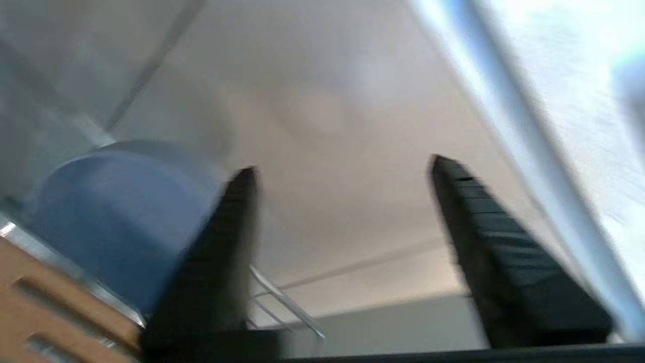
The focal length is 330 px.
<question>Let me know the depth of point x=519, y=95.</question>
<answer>~9.1 in</answer>
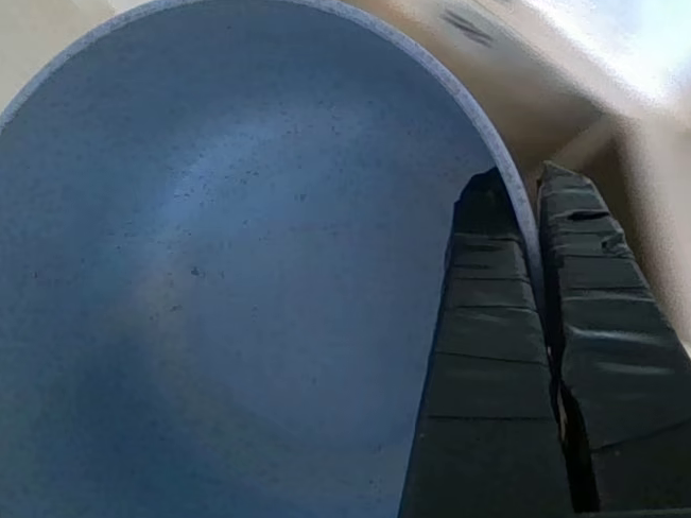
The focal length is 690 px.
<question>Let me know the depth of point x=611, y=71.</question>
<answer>~38.4 in</answer>
